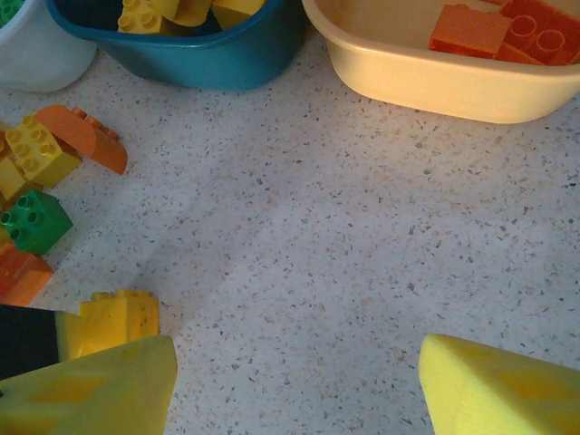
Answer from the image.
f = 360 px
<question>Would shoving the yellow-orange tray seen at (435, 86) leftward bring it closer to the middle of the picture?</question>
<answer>yes</answer>
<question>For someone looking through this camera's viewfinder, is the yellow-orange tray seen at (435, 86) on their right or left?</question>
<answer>right</answer>
